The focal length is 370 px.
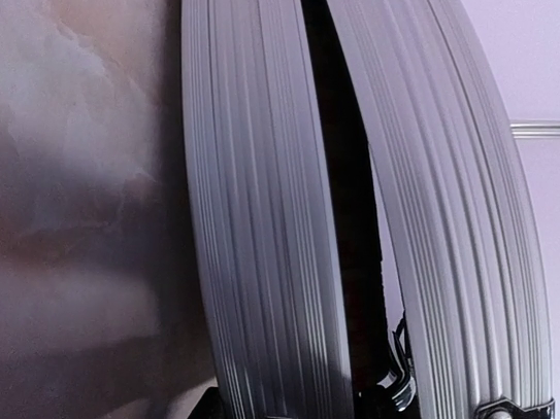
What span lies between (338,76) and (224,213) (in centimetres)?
4.4

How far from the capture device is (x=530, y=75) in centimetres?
47.6

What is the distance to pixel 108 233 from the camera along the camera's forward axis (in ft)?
0.253

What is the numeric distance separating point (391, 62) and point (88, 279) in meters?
0.082

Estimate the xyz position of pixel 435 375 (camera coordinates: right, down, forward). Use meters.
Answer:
(0.033, 0.035, 0.067)

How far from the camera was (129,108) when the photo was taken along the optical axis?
3.35 inches

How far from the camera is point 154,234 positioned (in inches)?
3.71

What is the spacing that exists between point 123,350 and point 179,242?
0.038 m

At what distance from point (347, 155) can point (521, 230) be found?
0.146ft

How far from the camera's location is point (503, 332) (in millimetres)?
65

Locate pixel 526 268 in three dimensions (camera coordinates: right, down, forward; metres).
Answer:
(0.053, 0.012, 0.066)

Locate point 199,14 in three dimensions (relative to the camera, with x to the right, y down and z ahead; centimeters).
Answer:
(-2.3, -5.5, 9.1)

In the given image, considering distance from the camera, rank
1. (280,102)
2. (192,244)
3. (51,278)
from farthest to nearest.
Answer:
(192,244), (280,102), (51,278)

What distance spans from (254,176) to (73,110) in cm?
4.3

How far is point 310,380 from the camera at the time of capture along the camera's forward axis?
0.238ft

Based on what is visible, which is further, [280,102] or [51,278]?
[280,102]

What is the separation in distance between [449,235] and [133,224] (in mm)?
73

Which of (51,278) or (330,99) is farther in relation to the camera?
(330,99)

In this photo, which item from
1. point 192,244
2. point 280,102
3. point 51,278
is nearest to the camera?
point 51,278

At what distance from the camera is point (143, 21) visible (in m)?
0.088

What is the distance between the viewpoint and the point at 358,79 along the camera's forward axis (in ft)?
0.256

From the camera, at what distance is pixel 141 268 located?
0.088m

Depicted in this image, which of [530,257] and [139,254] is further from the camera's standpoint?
[139,254]
